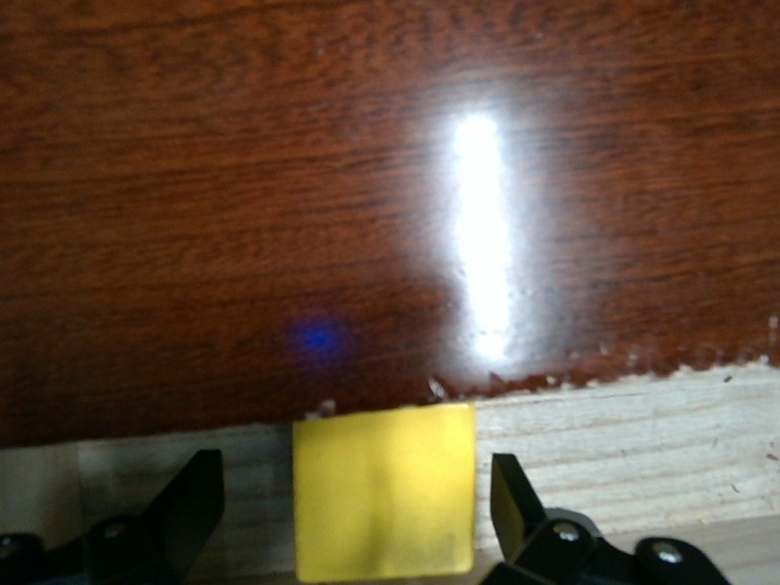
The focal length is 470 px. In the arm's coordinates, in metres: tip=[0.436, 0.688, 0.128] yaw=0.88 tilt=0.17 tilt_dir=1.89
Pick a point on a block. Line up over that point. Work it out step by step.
Block: at (383, 492)
Going straight down, the gripper lands at: (362, 466)
Gap right in the picture ≈ 0.005 m
Gap up in the picture ≈ 0.005 m (measured in the arm's xy plane; from this camera angle, the point appears below the landing spot)
Picture right, in the arm's axes = (cos(yaw), sin(yaw)) = (cos(0.88), sin(0.88)) = (0.637, 0.771)
Picture up, in the arm's axes = (-sin(yaw), cos(yaw)) = (-0.771, 0.637)
Move = gap right · picture right + gap up · picture up = 0.005 · (0.637, 0.771) + 0.005 · (-0.771, 0.637) = (-0.001, 0.007) m
New position = tip + move = (0.436, 0.688) + (-0.001, 0.007) = (0.435, 0.695) m
Length of the move = √((-0.001)² + 0.007²) = 0.007 m
Lined up before moving (within 0.02 m)? 0.007 < 0.02, so yes
